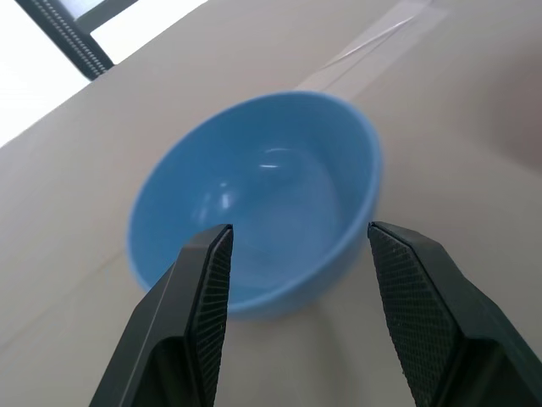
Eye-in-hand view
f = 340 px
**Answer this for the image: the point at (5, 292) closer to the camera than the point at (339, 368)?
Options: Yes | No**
No

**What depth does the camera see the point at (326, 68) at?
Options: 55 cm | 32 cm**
32 cm

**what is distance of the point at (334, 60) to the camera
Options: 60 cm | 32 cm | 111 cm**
32 cm

